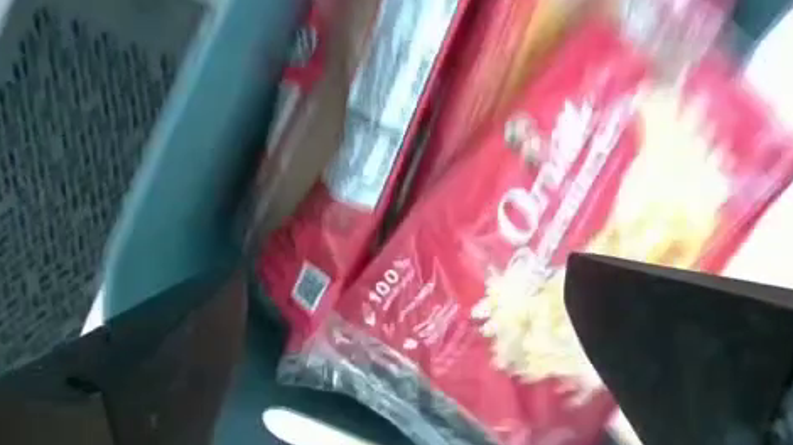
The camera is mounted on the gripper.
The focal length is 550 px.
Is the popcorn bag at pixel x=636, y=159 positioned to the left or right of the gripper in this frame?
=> right
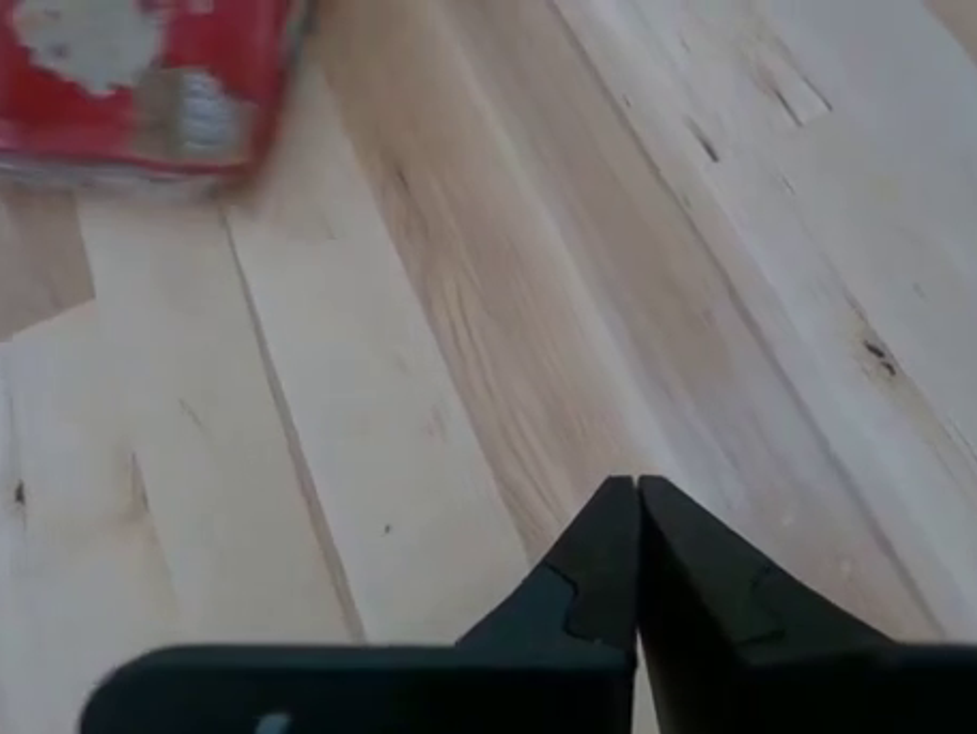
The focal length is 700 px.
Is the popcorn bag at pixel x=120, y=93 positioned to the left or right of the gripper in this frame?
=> left
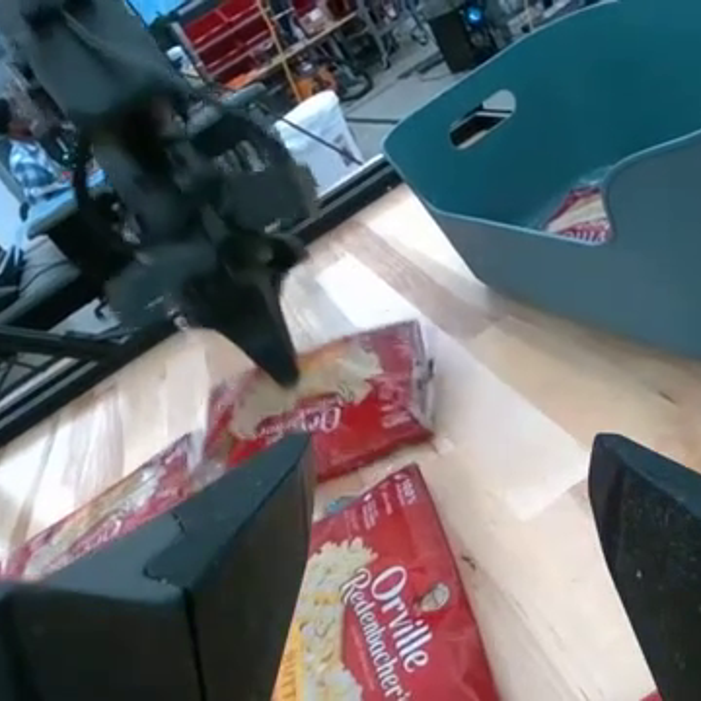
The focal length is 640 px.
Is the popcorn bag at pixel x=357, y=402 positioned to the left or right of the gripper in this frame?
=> left
